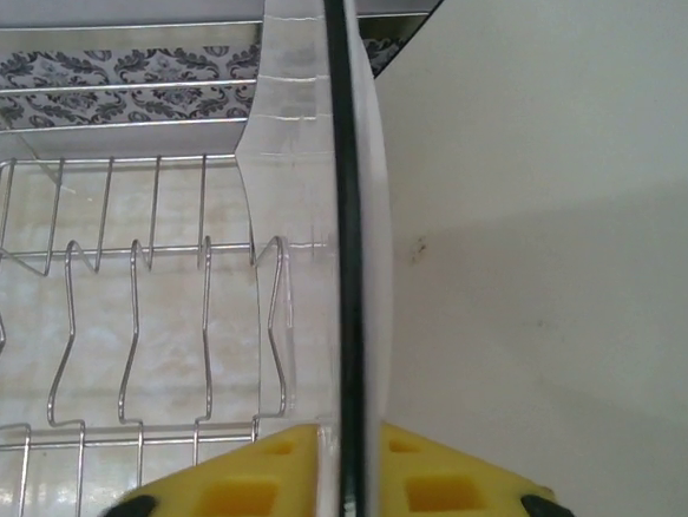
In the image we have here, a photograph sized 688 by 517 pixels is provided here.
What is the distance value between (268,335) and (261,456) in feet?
0.695

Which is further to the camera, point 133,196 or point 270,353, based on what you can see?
point 133,196

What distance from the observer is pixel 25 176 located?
312 mm

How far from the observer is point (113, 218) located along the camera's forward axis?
30.5cm

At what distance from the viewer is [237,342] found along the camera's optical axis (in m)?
0.284

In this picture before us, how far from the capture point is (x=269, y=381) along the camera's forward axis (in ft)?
0.912

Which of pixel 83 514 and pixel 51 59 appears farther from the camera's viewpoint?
pixel 83 514

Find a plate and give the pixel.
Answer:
(371,279)

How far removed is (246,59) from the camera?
0.242 m

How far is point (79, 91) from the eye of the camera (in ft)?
0.822

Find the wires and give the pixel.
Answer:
[133,338]

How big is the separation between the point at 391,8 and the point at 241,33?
0.072m

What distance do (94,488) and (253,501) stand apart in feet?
0.813

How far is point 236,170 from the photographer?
1.039ft

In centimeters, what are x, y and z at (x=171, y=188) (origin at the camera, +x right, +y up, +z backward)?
(-11.7, 4.7, -31.2)

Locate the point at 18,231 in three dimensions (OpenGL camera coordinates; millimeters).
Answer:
(-216, 18, -301)

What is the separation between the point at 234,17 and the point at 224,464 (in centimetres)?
20.6

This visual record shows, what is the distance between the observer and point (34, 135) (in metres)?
0.285

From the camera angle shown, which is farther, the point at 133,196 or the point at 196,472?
the point at 133,196
